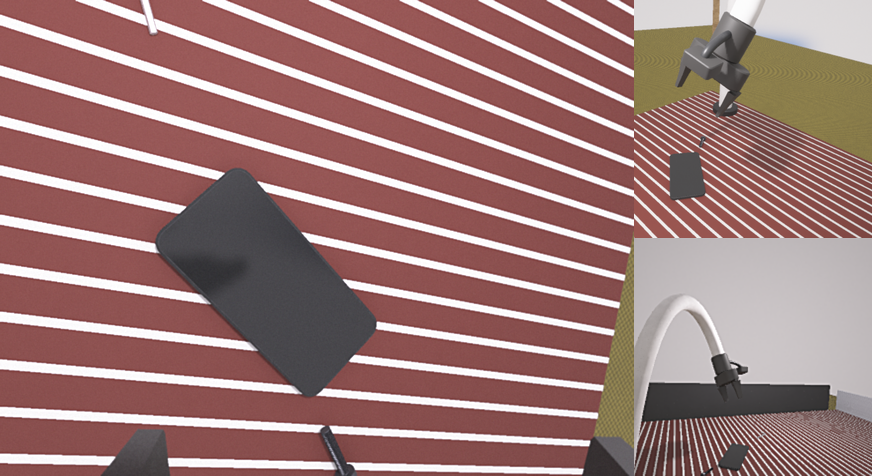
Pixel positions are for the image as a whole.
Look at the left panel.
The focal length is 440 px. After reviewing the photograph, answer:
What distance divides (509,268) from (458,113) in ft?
0.443

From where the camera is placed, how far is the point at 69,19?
25.2 cm

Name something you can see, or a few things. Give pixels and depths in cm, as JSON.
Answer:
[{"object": "bolt", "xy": [336, 453], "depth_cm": 31.3}, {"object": "phone", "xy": [267, 280], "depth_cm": 29.2}]

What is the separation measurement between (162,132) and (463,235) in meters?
0.235

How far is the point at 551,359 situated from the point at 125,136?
1.270ft

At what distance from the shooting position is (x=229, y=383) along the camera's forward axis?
295 mm

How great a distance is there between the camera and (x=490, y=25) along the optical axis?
0.353 metres

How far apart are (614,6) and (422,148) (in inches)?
9.50

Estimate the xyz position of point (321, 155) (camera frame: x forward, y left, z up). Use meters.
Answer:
(0.309, -0.003, 0.057)

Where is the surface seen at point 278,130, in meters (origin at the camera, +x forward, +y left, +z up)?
(0.298, 0.026, 0.072)

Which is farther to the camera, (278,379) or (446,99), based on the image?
(446,99)

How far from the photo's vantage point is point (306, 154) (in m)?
0.305

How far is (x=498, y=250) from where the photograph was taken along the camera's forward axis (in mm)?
368

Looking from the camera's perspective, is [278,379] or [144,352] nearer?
[144,352]

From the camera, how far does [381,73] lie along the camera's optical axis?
32.2cm

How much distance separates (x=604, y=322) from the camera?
0.416 meters

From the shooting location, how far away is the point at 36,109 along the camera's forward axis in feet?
0.816

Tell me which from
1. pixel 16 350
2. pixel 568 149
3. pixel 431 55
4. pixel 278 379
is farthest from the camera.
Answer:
pixel 568 149
